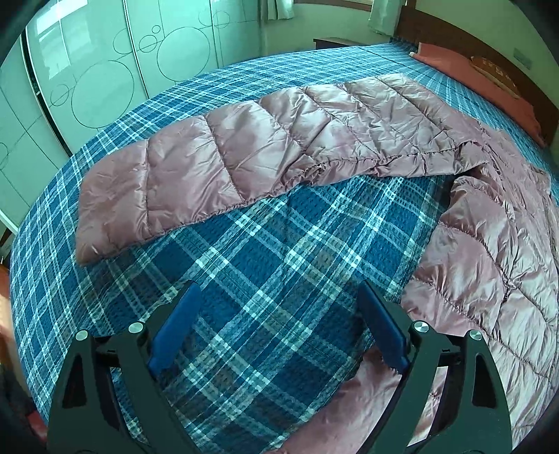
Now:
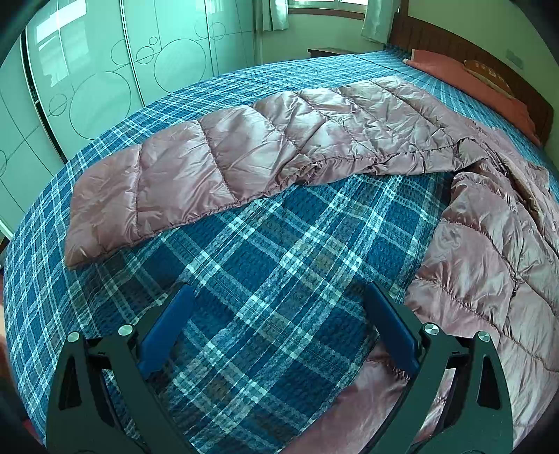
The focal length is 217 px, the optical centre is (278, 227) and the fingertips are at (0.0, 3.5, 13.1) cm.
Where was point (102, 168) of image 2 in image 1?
[110, 165]
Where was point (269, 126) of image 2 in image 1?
[275, 124]
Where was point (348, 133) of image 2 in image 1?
[352, 133]
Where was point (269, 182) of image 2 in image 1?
[275, 183]
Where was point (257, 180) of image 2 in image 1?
[263, 180]
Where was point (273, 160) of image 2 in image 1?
[278, 161]
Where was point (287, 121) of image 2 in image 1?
[292, 119]
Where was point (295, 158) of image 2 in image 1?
[300, 159]
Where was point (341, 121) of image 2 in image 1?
[346, 120]
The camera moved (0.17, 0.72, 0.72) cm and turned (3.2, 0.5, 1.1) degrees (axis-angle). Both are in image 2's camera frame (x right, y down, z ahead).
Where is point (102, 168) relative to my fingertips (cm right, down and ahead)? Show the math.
Match in image 1: (110, 165)
Lens distortion: large, but it mostly cancels out here
With the camera's turn undone = (110, 165) rotated by (-3.2, -0.5, -1.1) degrees = (108, 181)
Parallax in y = 181 - 168 = 13 px
Pixels from centre = 181 - 227 = -46 px
Depth = (focal length * move down - pixels from centre * move ahead) / parallax = (217 * 0.72 - (-46) * 0.72) / 13 = (156.24 - (-33.12)) / 13 = 189.36 / 13 = 14.6 cm
Right of the camera ≈ -16.3 cm
Down from the camera ≈ -5.4 cm
Offset = (right, down, depth) - fingertips = (-16.3, -5.4, 14.6) - (0.0, 3.5, 13.1) = (-16.3, -8.9, 1.5) cm
Between the fingers? no
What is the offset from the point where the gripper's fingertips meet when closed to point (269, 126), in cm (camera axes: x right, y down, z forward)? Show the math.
Match in image 1: (275, 124)
Lens distortion: small
With the camera's turn undone = (275, 124) rotated by (-3.2, -0.5, -1.1) degrees = (271, 139)
Parallax in y = 139 - 126 = 13 px
Pixels from centre = 139 - 227 = -88 px
Depth = (focal length * move down - pixels from centre * move ahead) / parallax = (217 * 0.72 - (-88) * 0.72) / 13 = (156.24 - (-63.36)) / 13 = 219.6 / 13 = 16.9 cm
Right of the camera ≈ -0.7 cm
Down from the camera ≈ -8.6 cm
Offset = (right, down, depth) - fingertips = (-0.7, -8.6, 16.9) - (0.0, 3.5, 13.1) = (-0.7, -12.1, 3.8) cm
Between the fingers? no
